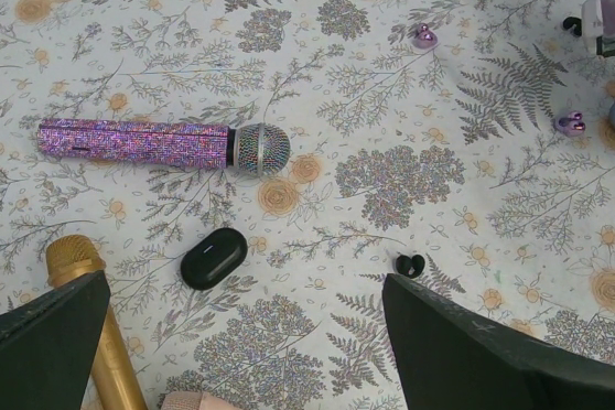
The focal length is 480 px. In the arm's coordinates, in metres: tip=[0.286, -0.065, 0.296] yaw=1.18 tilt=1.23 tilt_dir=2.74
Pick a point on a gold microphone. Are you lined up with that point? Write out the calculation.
Gold microphone: at (73, 259)
Going straight down, the gripper lands at: (244, 360)
Gap right in the picture ≈ -0.143 m
Gap up in the picture ≈ 0.077 m
Picture right, in the arm's axes = (cos(yaw), sin(yaw)) = (cos(1.18), sin(1.18)) = (0.381, 0.925)
Picture up, in the arm's axes = (-sin(yaw), cos(yaw)) = (-0.925, 0.381)
Move = gap right × picture right + gap up × picture up = -0.143 × (0.381, 0.925) + 0.077 × (-0.925, 0.381) = (-0.126, -0.103) m
Goal = tip + move = (0.286, -0.065) + (-0.126, -0.103) = (0.160, -0.168) m
Length of the move = √((-0.126)² + (-0.103)²) = 0.163 m
Lined up (within 0.02 m)? 0.163 ≥ 0.02, so no
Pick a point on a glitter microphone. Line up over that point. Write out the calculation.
Glitter microphone: at (248, 148)
Going straight down, the gripper lands at: (244, 360)
Gap right in the picture ≈ 0.003 m
Gap up in the picture ≈ 0.182 m
Picture right, in the arm's axes = (cos(yaw), sin(yaw)) = (cos(1.18), sin(1.18)) = (0.381, 0.925)
Picture up, in the arm's axes = (-sin(yaw), cos(yaw)) = (-0.925, 0.381)
Move = gap right × picture right + gap up × picture up = 0.003 × (0.381, 0.925) + 0.182 × (-0.925, 0.381) = (-0.167, 0.072) m
Goal = tip + move = (0.286, -0.065) + (-0.167, 0.072) = (0.119, 0.007) m
Length of the move = √((-0.167)² + 0.072²) = 0.182 m
Lined up before moving (within 0.02 m)? 0.182 ≥ 0.02, so no
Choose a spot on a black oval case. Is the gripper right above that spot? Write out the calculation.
Black oval case: at (213, 259)
Going straight down, the gripper lands at: (244, 360)
Gap right in the picture ≈ -0.028 m
Gap up in the picture ≈ 0.085 m
Picture right, in the arm's axes = (cos(yaw), sin(yaw)) = (cos(1.18), sin(1.18)) = (0.381, 0.925)
Picture up, in the arm's axes = (-sin(yaw), cos(yaw)) = (-0.925, 0.381)
Move = gap right × picture right + gap up × picture up = -0.028 × (0.381, 0.925) + 0.085 × (-0.925, 0.381) = (-0.089, 0.006) m
Goal = tip + move = (0.286, -0.065) + (-0.089, 0.006) = (0.197, -0.059) m
Length of the move = √((-0.089)² + 0.006²) = 0.089 m
Lined up (within 0.02 m)? 0.089 ≥ 0.02, so no
